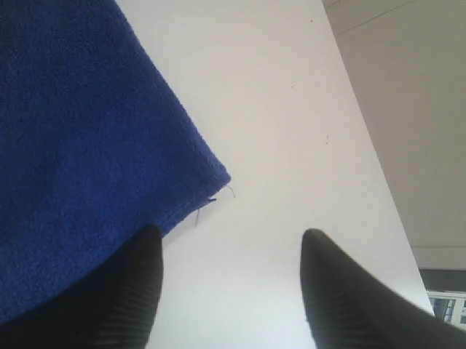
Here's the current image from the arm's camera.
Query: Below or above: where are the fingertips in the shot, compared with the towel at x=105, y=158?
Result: The fingertips appear below the towel at x=105, y=158 in the shot.
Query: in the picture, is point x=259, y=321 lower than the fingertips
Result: Yes.
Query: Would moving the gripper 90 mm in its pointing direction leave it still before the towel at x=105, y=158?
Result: No
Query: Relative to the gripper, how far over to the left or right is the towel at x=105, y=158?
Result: 5.7 cm to the left or so.
